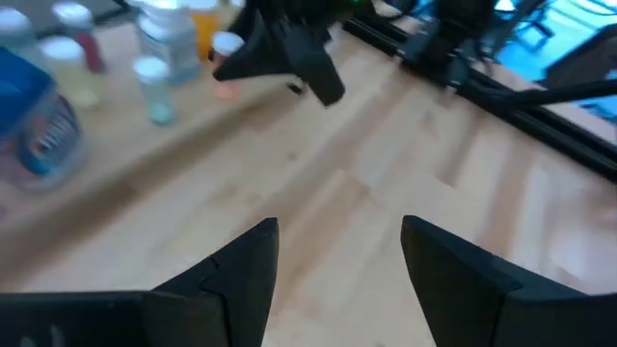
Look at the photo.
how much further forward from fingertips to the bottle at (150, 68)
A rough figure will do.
approx. 8 in
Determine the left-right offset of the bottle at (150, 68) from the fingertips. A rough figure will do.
6 in left
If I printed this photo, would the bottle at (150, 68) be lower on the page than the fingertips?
no
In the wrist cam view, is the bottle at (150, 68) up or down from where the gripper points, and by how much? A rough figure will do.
2 in up
